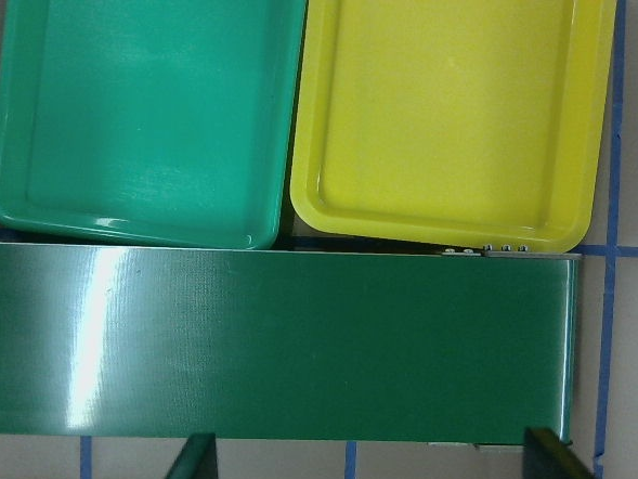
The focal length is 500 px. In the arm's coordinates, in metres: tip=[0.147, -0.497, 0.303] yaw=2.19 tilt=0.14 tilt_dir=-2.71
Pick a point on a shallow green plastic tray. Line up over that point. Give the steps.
Shallow green plastic tray: at (143, 111)
Going straight down, the gripper lands at: (338, 341)
Error right in the image: about -0.169 m
Error up in the image: about 0.202 m
Image right, in the arm's axes = (cos(yaw), sin(yaw)) = (cos(2.19), sin(2.19)) = (-0.580, 0.814)
Image up, in the arm's axes = (-sin(yaw), cos(yaw)) = (-0.814, -0.580)
Move = error right * image right + error up * image up = -0.169 * (-0.580, 0.814) + 0.202 * (-0.814, -0.580) = (-0.066, -0.255) m
Goal = tip + move = (0.147, -0.497) + (-0.066, -0.255) = (0.081, -0.752) m
Length of the move = sqrt((-0.066)^2 + (-0.255)^2) = 0.263 m
Lined up before moving (within 0.02 m)? 0.263 >= 0.02, so no
